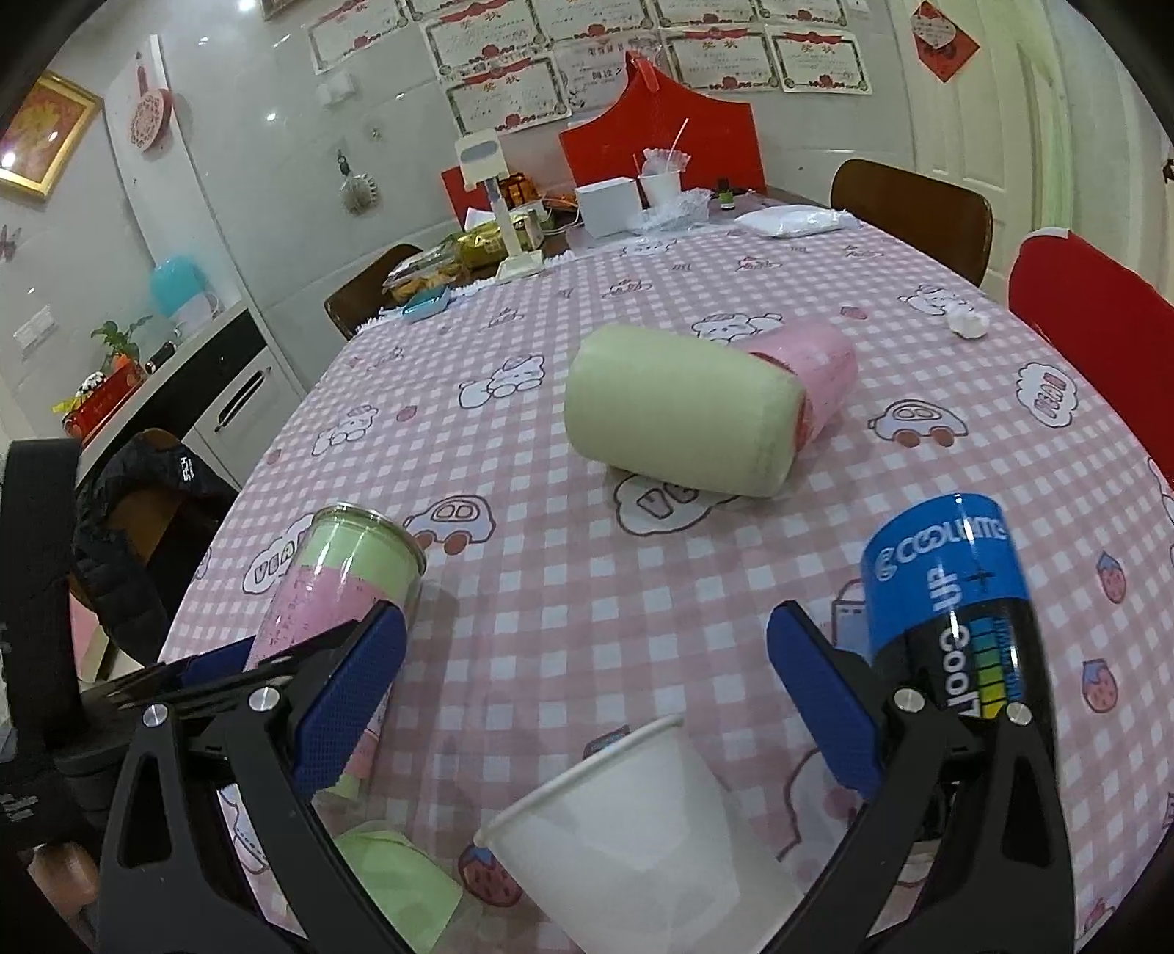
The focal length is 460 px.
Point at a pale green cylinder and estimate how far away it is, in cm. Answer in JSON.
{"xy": [690, 412], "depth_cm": 19.2}
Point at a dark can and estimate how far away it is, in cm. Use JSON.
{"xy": [947, 604], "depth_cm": 9.5}
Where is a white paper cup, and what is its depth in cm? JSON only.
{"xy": [633, 849], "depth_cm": 7.7}
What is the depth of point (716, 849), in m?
0.078
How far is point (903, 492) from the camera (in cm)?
19.4
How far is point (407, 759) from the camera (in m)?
0.164
